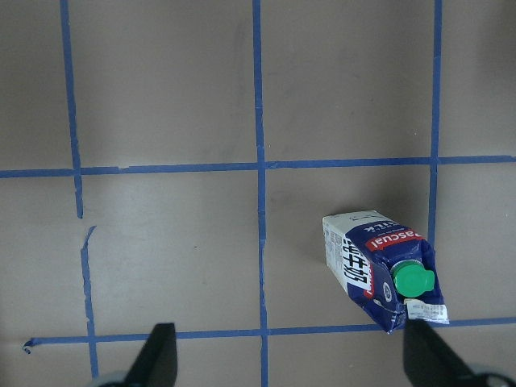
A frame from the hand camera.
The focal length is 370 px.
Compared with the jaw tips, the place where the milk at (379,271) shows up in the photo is higher.
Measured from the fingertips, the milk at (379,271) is 21 cm away.
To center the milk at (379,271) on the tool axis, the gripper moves 10 cm to the right and 3 cm down.
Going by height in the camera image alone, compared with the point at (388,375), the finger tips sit higher.
